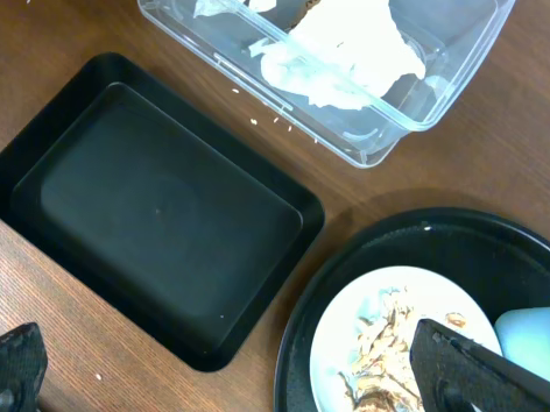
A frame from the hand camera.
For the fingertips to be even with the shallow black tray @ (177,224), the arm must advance 25.8 centimetres.
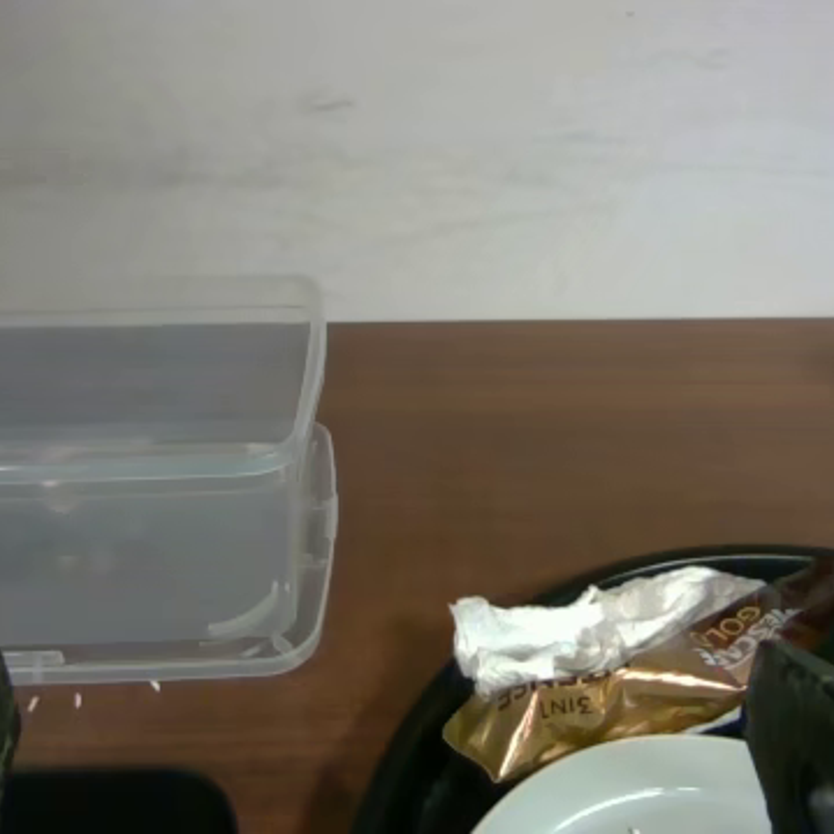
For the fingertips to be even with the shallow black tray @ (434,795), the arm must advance 10.0 centimetres.
